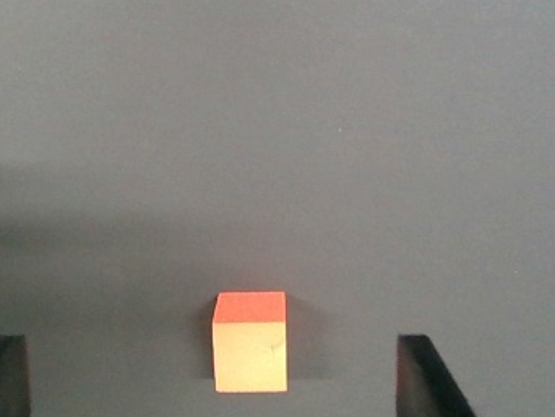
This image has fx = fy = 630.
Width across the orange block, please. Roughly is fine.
approx. 6 centimetres
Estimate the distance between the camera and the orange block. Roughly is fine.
approx. 52 centimetres
